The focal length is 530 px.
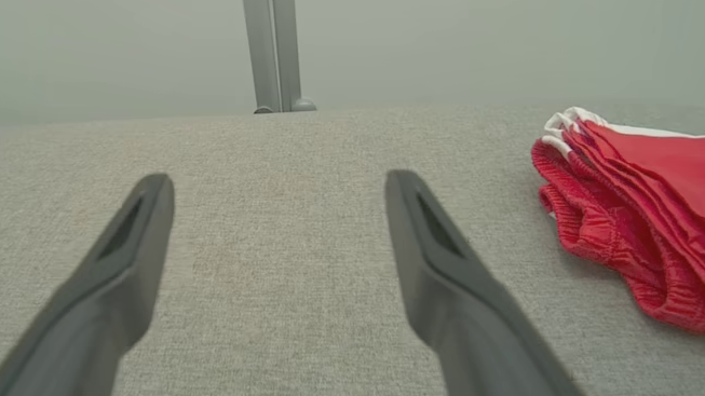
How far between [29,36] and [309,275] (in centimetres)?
70.3

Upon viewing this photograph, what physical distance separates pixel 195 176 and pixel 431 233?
0.320 metres

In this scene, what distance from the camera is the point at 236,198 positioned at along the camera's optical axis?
1.174 feet

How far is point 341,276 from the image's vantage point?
298 mm

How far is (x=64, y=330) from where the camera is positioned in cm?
6.7

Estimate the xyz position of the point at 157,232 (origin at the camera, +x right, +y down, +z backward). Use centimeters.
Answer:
(-3.4, 0.6, -9.0)

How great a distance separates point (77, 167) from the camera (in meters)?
0.401

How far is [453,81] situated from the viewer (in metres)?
0.829

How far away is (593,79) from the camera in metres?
0.837

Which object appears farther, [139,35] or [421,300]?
[139,35]

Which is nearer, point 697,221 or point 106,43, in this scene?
point 697,221

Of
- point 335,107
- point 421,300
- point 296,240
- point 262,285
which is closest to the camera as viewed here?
point 421,300

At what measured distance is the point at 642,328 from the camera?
27.9cm

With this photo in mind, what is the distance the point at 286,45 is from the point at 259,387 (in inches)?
24.64

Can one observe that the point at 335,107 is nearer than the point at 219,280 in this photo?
No

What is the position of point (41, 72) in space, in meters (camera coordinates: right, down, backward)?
(-0.495, -0.198, -0.764)

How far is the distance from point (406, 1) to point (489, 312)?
0.740 meters

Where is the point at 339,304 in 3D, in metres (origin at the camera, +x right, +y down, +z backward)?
(-0.008, 0.055, -0.282)

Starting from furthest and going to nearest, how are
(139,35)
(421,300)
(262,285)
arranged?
(139,35), (262,285), (421,300)

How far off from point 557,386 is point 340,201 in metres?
0.290

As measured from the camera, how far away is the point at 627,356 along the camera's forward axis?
26.6 cm

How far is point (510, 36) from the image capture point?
2.602 ft

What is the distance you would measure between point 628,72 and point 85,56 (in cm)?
81.7
